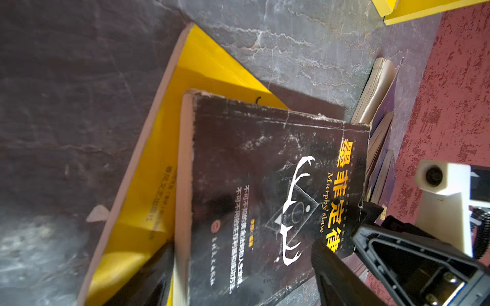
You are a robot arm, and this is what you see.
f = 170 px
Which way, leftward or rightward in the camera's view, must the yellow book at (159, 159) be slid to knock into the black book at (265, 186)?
Rightward.
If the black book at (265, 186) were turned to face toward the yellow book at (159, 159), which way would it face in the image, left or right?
Left.
